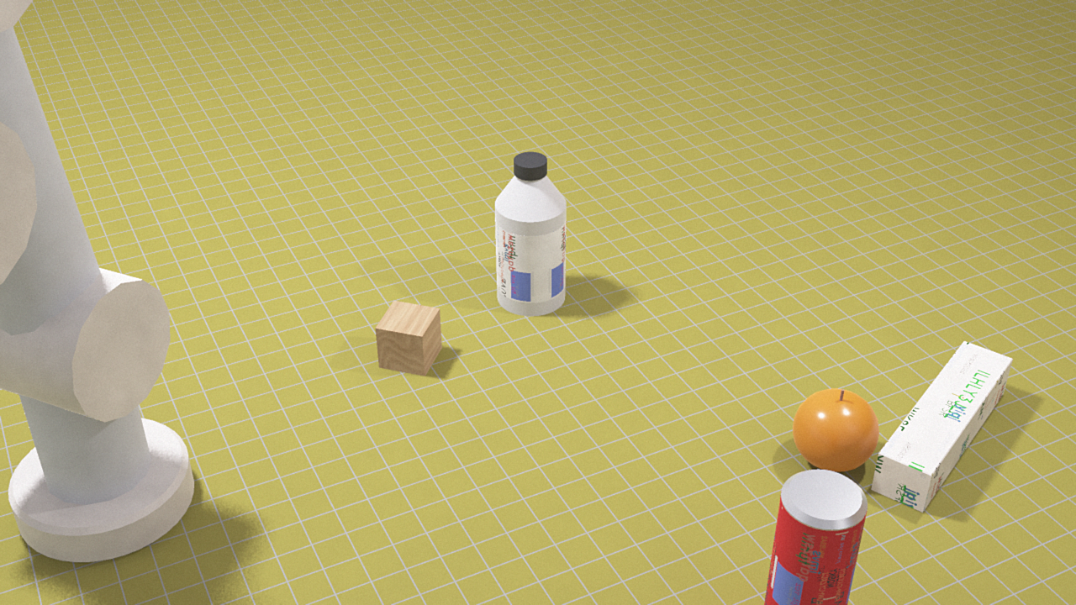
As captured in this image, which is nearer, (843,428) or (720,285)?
(843,428)

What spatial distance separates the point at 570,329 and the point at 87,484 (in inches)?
17.47

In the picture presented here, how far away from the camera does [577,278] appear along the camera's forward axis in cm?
120.8

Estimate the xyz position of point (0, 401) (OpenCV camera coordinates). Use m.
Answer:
(-0.458, 0.084, 1.056)

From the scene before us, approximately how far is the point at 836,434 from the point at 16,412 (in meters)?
0.67

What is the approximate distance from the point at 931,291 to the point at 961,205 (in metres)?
0.18

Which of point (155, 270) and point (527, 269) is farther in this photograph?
point (155, 270)

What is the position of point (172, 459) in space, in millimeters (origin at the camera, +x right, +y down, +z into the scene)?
(-278, 119, 944)

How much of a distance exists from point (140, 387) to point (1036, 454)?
0.69 meters

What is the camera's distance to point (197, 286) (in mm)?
1198

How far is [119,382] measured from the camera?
0.85 meters

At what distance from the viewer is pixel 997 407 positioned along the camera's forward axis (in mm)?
1046

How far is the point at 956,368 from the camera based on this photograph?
102.7 cm

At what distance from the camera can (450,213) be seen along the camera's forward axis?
1.31 m

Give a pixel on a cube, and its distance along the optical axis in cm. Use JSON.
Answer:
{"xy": [408, 338], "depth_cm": 106.4}

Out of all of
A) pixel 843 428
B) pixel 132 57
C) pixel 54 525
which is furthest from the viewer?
pixel 132 57

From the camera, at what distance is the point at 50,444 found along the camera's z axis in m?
0.87

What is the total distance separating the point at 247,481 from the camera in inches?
38.39
